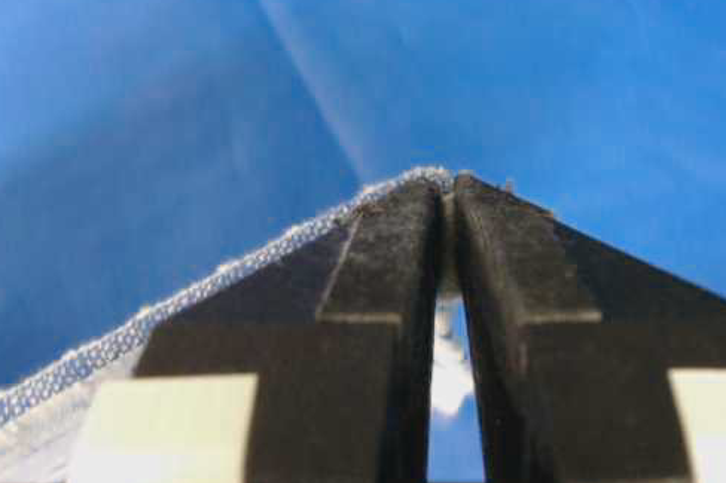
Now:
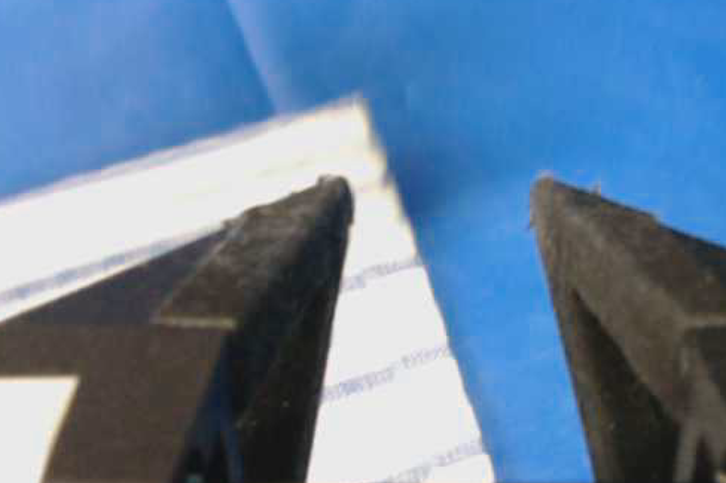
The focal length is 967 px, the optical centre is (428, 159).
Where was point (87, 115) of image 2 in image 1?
[96, 47]
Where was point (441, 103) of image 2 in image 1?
[400, 4]
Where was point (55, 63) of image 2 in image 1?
[64, 7]
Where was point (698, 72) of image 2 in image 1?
out of view
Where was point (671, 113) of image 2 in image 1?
out of view
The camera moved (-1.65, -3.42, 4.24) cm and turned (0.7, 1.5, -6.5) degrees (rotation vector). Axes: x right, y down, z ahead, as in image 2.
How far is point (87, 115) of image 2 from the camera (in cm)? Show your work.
Same point in image 1: (96, 47)
Lens distortion: small
With the camera's turn undone = (96, 47) rotated by (-0.7, -1.5, 6.5) degrees = (82, 19)
Shift in y = 19 - 115 = -96 px
Pixels from centre = 19 - 159 = -140 px
Depth = (focal length * move down - pixels from centre * move ahead) / shift = (967 * (-3.42) - (-140) * 4.24) / (-96) = (-3307.14 - (-593.6)) / (-96) = -2713.54 / (-96) = 28.3 cm
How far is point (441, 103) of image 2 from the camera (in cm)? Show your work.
Same point in image 1: (400, 4)
Lens distortion: small
With the camera's turn undone = (400, 4) rotated by (-0.7, -1.5, 6.5) degrees = (392, 12)
Shift in y = 12 - 103 = -91 px
Pixels from centre = 12 - 159 = -147 px
Depth = (focal length * move down - pixels from centre * move ahead) / shift = (967 * (-3.42) - (-147) * 4.24) / (-91) = (-3307.14 - (-623.28)) / (-91) = -2683.86 / (-91) = 29.5 cm
